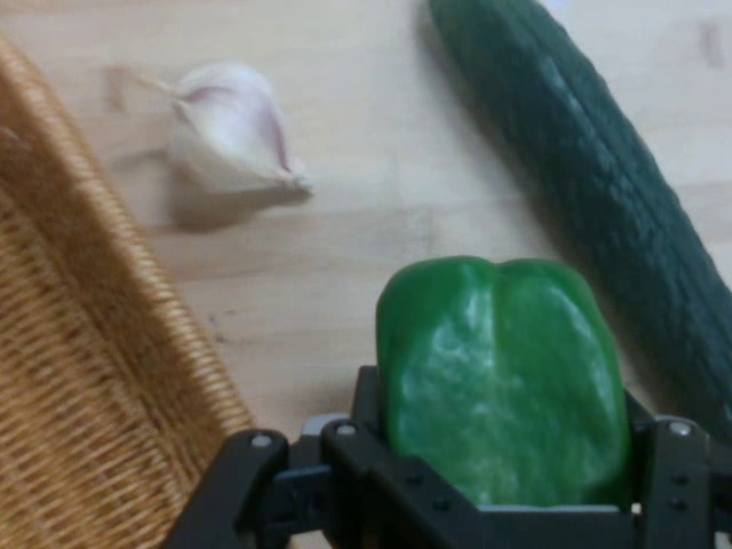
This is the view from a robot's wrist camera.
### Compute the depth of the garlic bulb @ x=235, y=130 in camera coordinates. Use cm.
24.8

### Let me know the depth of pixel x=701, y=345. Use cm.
24.8

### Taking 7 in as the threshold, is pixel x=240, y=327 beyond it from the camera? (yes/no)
Yes.

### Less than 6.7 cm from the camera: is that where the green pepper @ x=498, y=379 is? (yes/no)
No.

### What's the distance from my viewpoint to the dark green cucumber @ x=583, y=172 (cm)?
25.5

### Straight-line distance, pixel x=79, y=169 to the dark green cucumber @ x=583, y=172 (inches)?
6.8

